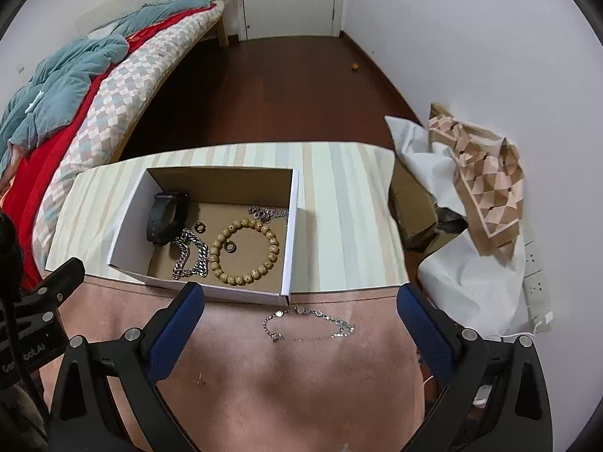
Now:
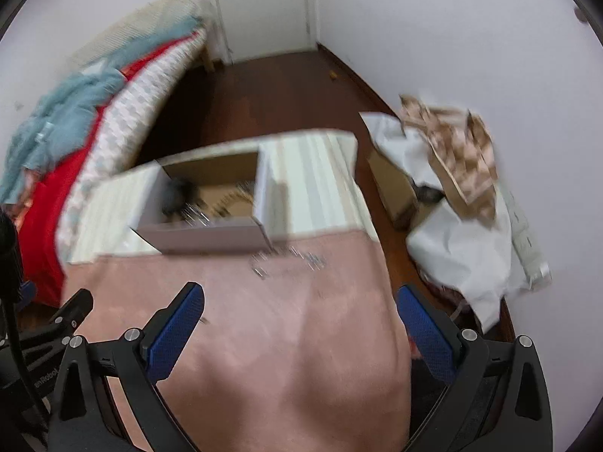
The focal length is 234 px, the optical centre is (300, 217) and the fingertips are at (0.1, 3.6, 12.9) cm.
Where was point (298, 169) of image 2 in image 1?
[330, 194]
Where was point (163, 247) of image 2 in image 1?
[148, 283]
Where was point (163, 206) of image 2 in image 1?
[149, 229]
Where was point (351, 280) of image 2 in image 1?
[382, 352]
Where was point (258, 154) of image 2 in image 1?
[285, 176]
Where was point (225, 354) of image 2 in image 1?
[226, 421]
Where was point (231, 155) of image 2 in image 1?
[248, 169]
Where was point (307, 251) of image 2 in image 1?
[334, 312]
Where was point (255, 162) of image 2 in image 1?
[280, 186]
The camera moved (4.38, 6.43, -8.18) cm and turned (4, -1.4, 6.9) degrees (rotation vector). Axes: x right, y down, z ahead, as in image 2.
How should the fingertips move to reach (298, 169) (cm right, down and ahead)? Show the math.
Same point in image 1: (330, 194)
Lens distortion: small
With the camera's turn undone = (330, 194) rotated by (-4, 1.4, -6.9) degrees = (334, 207)
Shift in y = 207 - 169 = 38 px
Pixels from centre = 207 - 217 = -10 px
Depth = (focal length · move down - pixels from centre · move ahead) / shift = (234 · 6.43 - (-10) · (-8.18)) / 38 = (1504.62 - 81.8) / 38 = 1422.82 / 38 = 37.4 cm
Right of the camera = (x - centre x) · depth / focal length = (298 - 300) · 37.4 / 234 = -0.3 cm
Down from the camera = (y - centre y) · depth / focal length = (169 - 217) · 37.4 / 234 = -7.7 cm
From the fingertips = (right, down, depth) - fingertips = (-0.3, -7.7, 37.4) - (0.1, 3.6, 12.9) = (-0.4, -11.3, 24.5) cm
Between the fingers? no
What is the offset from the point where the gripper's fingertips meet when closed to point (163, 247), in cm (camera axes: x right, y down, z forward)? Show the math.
Same point in image 1: (148, 283)
Lens distortion: too large to triangulate
Estimated depth ≈ 29.4 cm
Right of the camera ≈ -19.8 cm
Down from the camera ≈ 4.3 cm
From the fingertips = (right, down, depth) - fingertips = (-19.8, 4.3, 29.4) - (0.1, 3.6, 12.9) = (-19.9, 0.7, 16.5) cm
Between the fingers? no
